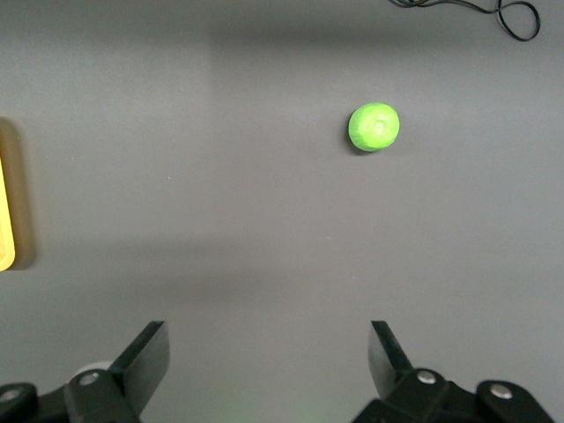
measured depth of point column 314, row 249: 601 millimeters
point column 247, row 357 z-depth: 640 millimeters
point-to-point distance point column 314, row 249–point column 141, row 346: 487 millimeters
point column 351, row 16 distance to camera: 531 millimeters
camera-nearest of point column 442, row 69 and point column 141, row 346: point column 141, row 346
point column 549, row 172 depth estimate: 579 millimeters
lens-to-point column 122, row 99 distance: 550 millimeters
